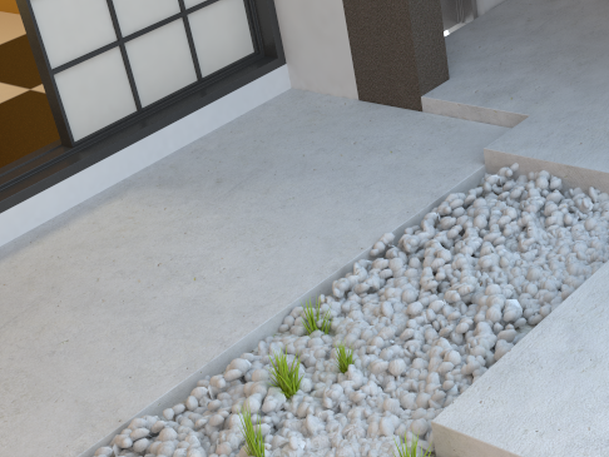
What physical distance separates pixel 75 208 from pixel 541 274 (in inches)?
66.1

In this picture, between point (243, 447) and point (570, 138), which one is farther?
point (570, 138)

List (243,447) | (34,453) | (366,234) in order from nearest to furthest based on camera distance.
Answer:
(243,447) → (34,453) → (366,234)

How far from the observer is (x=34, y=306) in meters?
3.29

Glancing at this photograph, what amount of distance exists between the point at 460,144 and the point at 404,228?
21.6 inches

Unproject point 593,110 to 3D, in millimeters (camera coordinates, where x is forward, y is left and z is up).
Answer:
(3653, -959, 391)

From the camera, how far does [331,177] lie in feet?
12.1

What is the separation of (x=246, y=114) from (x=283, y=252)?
116 cm

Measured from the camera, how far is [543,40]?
4310 mm

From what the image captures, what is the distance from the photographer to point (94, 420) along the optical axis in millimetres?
2721

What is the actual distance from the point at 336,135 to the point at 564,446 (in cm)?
198

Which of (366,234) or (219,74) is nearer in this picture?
(366,234)

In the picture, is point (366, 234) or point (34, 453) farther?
point (366, 234)

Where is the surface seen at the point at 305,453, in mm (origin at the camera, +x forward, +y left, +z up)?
(2489, -1, -512)

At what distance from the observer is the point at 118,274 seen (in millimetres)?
3363

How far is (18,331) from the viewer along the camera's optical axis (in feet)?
10.4

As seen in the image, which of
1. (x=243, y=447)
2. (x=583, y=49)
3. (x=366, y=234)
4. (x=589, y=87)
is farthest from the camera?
(x=583, y=49)

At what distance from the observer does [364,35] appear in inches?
161

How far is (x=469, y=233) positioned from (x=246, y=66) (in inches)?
60.7

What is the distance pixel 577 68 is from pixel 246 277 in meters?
1.58

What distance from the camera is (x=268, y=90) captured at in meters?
4.41

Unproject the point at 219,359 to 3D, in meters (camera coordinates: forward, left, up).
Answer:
(2.88, 0.22, -0.34)

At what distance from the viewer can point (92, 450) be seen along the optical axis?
8.64 feet
